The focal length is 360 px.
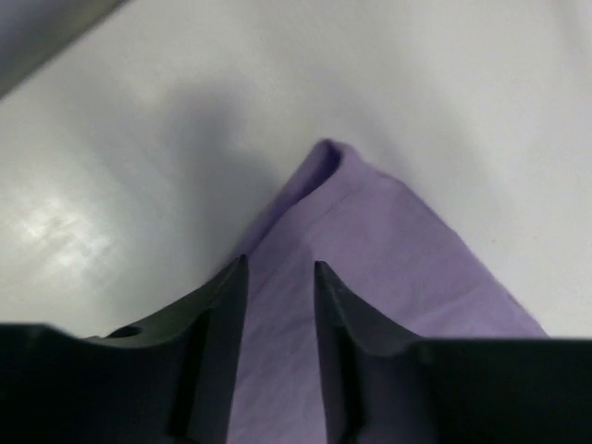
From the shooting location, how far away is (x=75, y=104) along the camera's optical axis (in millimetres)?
130

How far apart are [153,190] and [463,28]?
15.6cm

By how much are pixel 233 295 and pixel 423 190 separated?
0.369ft

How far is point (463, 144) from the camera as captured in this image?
0.180m

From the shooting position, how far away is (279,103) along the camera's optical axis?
150 millimetres

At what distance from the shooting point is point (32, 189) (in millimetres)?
133

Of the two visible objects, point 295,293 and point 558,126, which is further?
point 558,126

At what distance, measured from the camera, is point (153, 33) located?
0.432ft

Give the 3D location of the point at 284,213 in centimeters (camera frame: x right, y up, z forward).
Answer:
(-0.5, 0.5, 16.2)

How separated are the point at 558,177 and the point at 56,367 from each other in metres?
0.243

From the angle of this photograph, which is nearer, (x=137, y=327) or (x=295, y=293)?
(x=137, y=327)

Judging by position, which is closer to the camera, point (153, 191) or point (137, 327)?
point (137, 327)

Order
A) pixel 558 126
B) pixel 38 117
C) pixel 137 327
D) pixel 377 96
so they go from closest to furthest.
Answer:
1. pixel 137 327
2. pixel 38 117
3. pixel 377 96
4. pixel 558 126

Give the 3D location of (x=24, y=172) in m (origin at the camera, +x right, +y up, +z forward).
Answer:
(-0.099, 0.019, 0.131)

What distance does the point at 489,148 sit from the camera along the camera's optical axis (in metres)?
0.185

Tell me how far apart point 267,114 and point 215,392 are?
106mm

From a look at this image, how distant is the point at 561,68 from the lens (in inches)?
7.29

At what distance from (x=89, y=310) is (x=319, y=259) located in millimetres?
101

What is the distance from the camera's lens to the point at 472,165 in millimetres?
184

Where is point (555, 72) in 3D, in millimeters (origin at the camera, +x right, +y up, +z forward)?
(134, 78, 184)

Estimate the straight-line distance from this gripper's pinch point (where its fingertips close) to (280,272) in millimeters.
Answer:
19

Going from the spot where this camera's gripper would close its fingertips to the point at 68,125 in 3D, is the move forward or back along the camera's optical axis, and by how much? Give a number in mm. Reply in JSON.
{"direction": "back", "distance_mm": 18}

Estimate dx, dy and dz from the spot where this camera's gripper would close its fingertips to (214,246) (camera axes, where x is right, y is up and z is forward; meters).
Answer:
(-0.029, 0.008, 0.008)

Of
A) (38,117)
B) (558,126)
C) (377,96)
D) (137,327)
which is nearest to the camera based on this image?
(137,327)

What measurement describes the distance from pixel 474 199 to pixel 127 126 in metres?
0.168

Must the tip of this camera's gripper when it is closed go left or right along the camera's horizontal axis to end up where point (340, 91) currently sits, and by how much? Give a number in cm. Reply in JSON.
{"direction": "right", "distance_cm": 2.6}

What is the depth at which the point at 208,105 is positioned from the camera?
143mm
